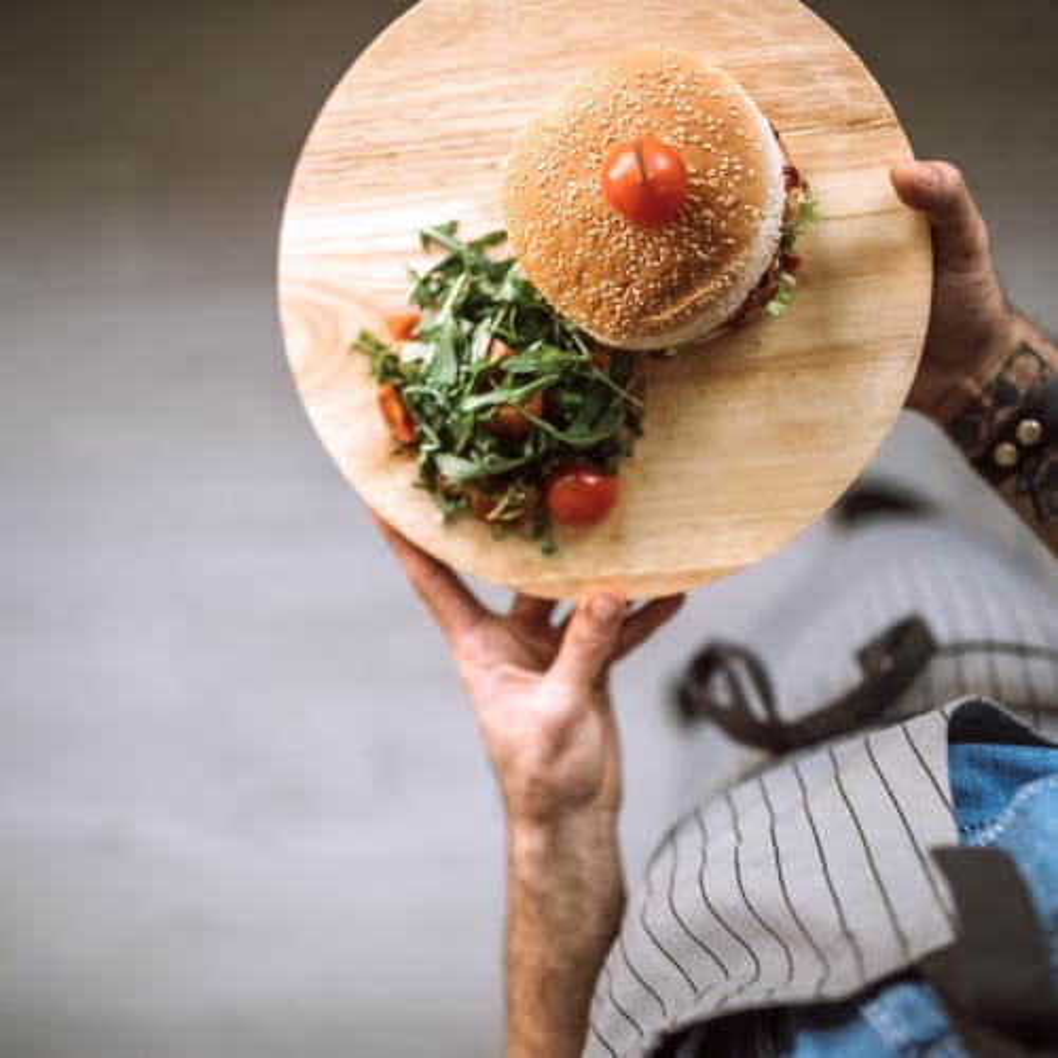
Input: closer to camera: the halved cherry tomato at x=646, y=180 or the spot at pixel x=407, y=530?
Output: halved cherry tomato at x=646, y=180
Input: Measure the straight-line distance from the spot at pixel x=407, y=530 to the halved cherry tomato at x=646, y=180. Report lengths in inches. Round it. Just the number.
Output: 7
Input: What's the distance to the arugula salad at x=504, y=396 from the camera position, in inches? Round it. Just the number.
Output: 24
Input: Measure how far the hamburger at x=654, y=204 and the arugula salad at x=504, y=396 are from each other. Report lengths in inches. Round it. Just the number.
Output: 4
Input: Which is the more distant of the hamburger at x=654, y=204 and the spot at pixel x=261, y=161?
Output: spot at pixel x=261, y=161
Input: How far do you reckon the spot at pixel x=623, y=117 is from the spot at pixel x=652, y=671, in inches? Round it. Just the number.
Output: 16
